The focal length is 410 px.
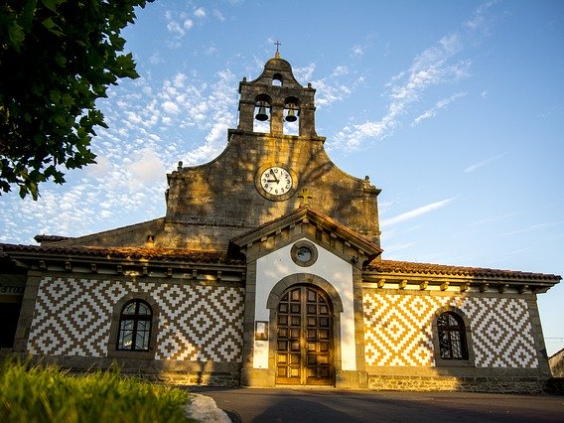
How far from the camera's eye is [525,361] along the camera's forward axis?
1403 centimetres

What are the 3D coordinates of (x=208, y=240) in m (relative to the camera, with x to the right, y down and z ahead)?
(-3.13, 1.24, 17.52)

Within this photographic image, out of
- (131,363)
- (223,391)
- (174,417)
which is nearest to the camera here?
(174,417)

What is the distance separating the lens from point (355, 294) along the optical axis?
43.3ft

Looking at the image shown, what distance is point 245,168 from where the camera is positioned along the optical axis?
18957 millimetres

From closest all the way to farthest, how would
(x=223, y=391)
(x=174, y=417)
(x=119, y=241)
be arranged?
(x=174, y=417) < (x=223, y=391) < (x=119, y=241)

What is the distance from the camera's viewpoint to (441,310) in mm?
14134

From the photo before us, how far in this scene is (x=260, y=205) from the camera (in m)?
18.5

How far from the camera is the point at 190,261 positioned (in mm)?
13049

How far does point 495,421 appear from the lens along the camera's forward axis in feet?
20.1

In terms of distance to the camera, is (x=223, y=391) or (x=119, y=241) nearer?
(x=223, y=391)

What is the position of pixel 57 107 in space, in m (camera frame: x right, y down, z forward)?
(-3.41, -1.57, 6.27)

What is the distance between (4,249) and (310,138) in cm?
1309

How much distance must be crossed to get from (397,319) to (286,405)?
25.4 feet

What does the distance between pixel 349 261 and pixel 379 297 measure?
67.0 inches

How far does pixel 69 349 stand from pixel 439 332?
1176 centimetres

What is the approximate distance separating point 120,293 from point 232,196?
6949 millimetres

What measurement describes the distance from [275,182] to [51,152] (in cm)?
1265

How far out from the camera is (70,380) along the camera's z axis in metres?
4.57

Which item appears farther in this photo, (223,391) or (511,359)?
(511,359)

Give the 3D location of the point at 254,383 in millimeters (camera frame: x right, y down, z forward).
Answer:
(-776, 4886, 11760)

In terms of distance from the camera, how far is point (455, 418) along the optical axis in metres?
6.28

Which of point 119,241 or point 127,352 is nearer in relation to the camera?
point 127,352
